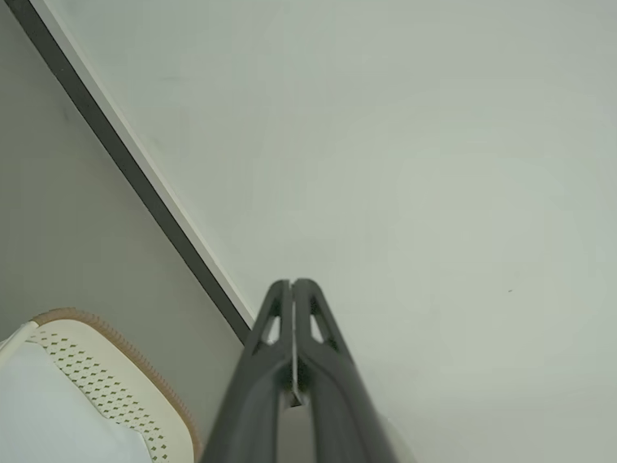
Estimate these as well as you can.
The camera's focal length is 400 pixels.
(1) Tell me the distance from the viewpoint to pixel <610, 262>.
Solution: The camera sees pixel <610, 262> at a depth of 73.3 centimetres.
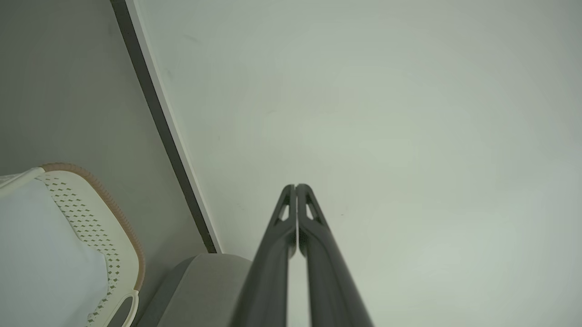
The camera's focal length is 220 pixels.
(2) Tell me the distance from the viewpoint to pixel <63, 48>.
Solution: The camera sees pixel <63, 48> at a depth of 42.5 centimetres.
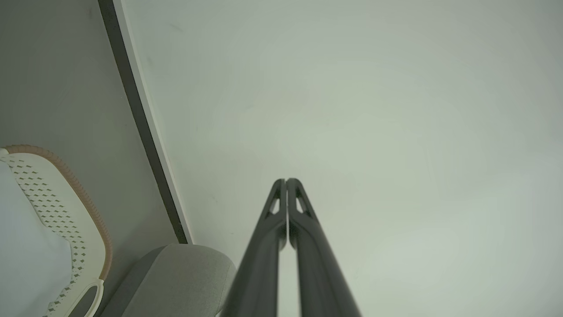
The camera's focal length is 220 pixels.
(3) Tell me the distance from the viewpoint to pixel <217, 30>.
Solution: The camera sees pixel <217, 30> at a depth of 54.6 centimetres.
